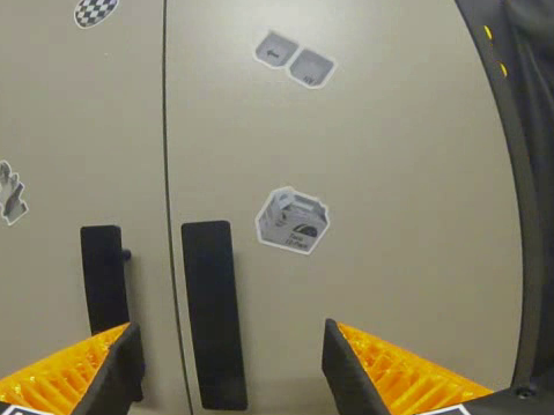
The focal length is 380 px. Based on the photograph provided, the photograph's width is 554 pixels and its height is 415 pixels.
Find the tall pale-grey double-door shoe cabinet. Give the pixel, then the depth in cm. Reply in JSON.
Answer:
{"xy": [234, 130], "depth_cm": 24.9}

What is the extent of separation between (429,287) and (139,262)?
19.9 centimetres

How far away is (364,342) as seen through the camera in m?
0.135

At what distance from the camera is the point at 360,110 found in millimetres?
243

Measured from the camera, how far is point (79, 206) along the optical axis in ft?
0.829

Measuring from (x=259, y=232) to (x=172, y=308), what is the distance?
85 mm

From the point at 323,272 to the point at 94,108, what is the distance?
22.2cm

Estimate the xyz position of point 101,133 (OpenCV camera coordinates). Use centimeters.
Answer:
(-13.4, -6.3, 25.6)

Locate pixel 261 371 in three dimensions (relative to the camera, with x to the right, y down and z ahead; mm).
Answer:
(-7, 129, 235)

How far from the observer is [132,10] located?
26.6cm

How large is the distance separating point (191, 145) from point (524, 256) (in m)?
0.257

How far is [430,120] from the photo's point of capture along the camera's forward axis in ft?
0.780

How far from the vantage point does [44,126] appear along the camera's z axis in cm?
26.1

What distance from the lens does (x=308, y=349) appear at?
0.234 metres

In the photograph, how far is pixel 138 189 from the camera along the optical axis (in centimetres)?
25.1
